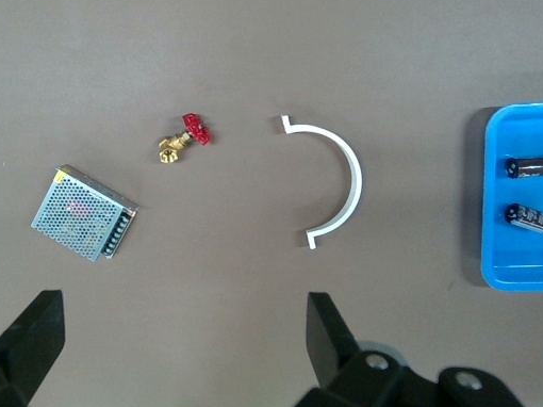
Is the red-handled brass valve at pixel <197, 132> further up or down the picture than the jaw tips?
up

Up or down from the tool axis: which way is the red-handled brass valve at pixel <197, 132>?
up

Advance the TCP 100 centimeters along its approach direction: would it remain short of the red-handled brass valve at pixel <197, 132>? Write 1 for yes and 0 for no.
0

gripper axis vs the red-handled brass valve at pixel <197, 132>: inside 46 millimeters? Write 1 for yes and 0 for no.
0

